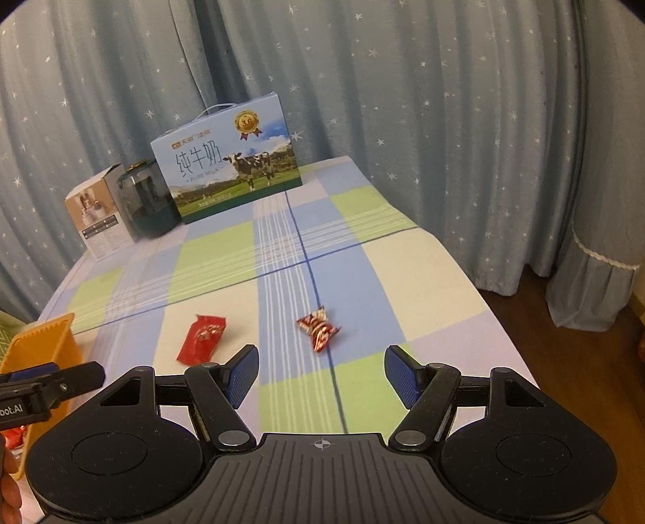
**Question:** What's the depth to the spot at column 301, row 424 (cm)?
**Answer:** 24.0

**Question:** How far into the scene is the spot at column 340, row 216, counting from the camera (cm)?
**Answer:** 48.2

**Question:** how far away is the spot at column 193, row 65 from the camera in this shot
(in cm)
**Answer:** 52.8

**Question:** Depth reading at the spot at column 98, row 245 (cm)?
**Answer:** 57.9

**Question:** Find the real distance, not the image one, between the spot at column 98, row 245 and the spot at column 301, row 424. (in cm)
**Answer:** 65.2

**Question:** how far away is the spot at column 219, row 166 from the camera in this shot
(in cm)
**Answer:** 55.5

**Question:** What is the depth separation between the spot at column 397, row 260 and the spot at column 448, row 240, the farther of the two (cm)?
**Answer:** 74.1

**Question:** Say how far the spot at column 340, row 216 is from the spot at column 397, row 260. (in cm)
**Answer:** 14.9

